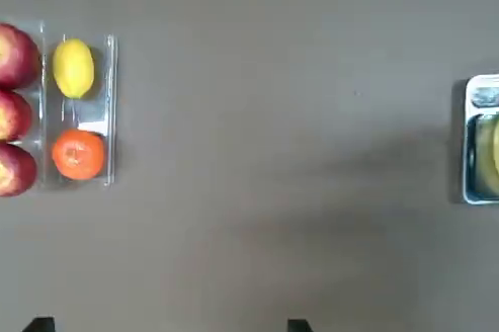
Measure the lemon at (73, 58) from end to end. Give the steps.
Physical span ≈ 8.1 cm
Edges: (73, 38), (73, 97)
Apparent span = 97 − 38 = 59 px
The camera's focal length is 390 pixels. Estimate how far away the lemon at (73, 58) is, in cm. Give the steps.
Distance = focal length × physical span ÷ apparent span = 390 × 8.1 ÷ 59 = 53.5 cm
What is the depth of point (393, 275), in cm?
67.3
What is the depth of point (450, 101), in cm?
63.4
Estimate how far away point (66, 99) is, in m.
0.62
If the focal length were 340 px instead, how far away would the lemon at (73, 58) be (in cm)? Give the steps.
Distance = focal length × physical span ÷ apparent span = 340 × 8.1 ÷ 59 = 46.7 cm
